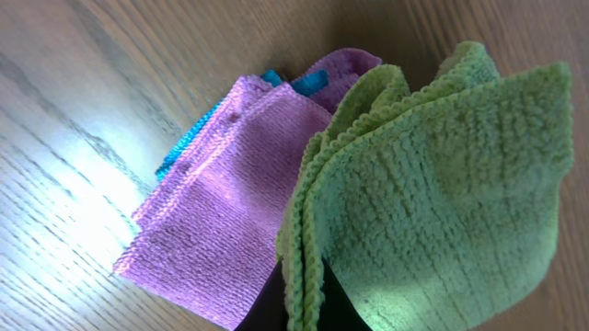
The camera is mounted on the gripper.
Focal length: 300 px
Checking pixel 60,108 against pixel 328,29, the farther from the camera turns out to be pixel 328,29.
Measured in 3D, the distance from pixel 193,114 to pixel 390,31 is 16.3 centimeters.
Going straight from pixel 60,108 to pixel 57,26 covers 4.7 centimeters.
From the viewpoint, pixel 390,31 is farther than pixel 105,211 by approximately 3.3 centimeters.
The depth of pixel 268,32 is 20.7 centimeters.
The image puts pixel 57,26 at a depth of 17.4 centimeters.
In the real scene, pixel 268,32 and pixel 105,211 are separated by 16.5 centimeters, point to point.
